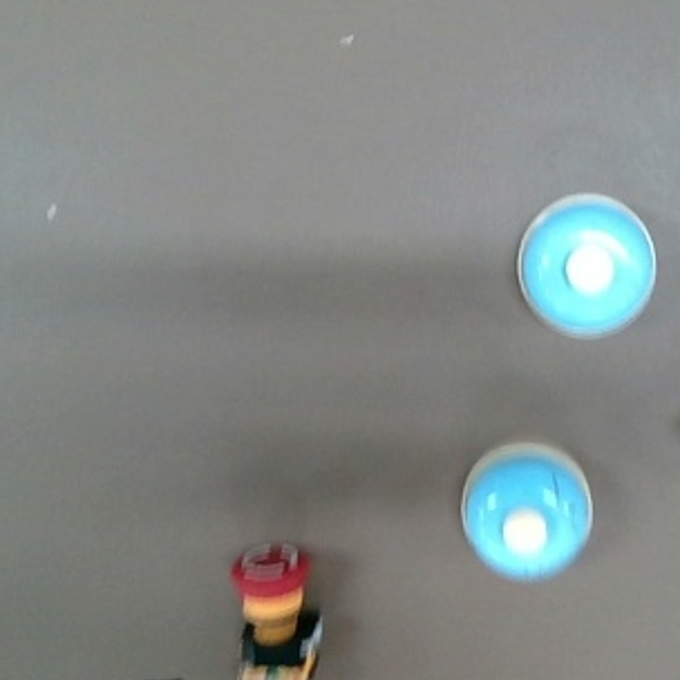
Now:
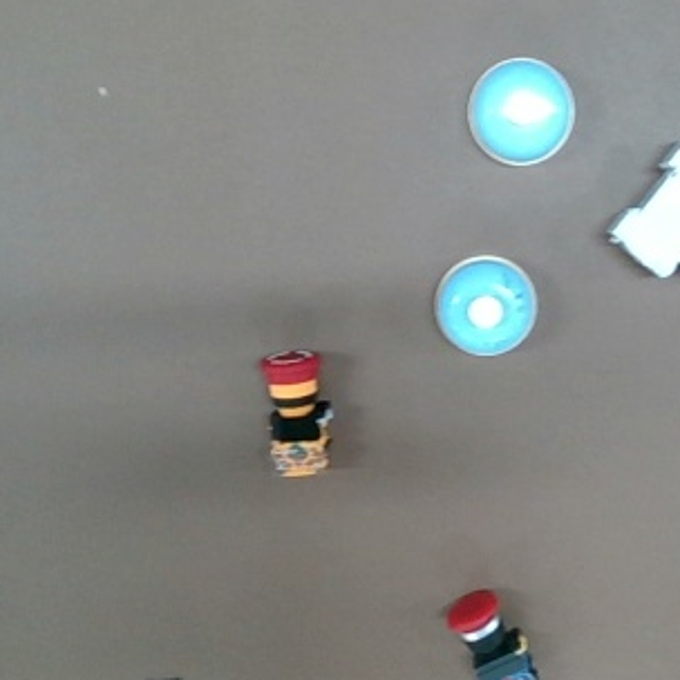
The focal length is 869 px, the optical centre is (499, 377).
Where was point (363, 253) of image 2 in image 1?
[371, 431]
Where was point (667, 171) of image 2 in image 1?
out of view
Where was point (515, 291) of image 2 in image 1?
[565, 500]
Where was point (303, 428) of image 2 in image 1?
[282, 655]
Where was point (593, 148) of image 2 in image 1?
[679, 313]
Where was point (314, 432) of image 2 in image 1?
[296, 659]
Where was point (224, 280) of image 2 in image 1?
[193, 454]
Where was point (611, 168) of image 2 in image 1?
out of view
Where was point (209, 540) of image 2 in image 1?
out of view
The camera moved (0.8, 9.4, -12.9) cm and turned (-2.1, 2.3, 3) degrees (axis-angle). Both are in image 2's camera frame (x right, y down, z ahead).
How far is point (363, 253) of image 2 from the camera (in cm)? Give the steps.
Same point in image 1: (371, 431)
Lens distortion: small
With the camera's turn undone = (371, 431) rotated by (2.1, -2.3, -3) degrees = (338, 407)
Parallax in y = 407 - 253 = 154 px
Pixels from centre = 407 - 377 = 30 px
Depth = (focal length · move down - pixels from centre · move ahead) / parallax = (869 · 9.4 - 30 · (-12.9)) / 154 = (8168.6 - (-387)) / 154 = 8555.6 / 154 = 55.6 cm
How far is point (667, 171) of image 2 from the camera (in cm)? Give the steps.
Same point in image 1: out of view, so can't triangulate
Depth ≈ 54.0 cm
